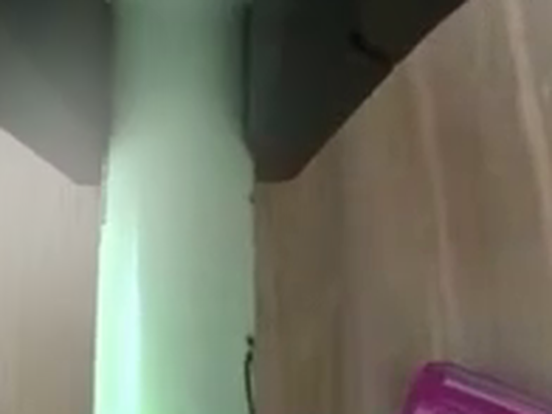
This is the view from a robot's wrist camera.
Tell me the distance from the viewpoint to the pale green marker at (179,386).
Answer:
3.4 inches
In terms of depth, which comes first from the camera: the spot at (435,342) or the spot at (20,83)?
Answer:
the spot at (20,83)
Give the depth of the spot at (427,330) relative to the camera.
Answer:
4.1 inches
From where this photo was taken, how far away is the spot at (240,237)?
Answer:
3.6 inches
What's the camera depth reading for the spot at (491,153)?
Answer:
4.3 inches
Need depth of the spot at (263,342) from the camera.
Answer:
4.1 inches
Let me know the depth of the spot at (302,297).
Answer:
4.1 inches
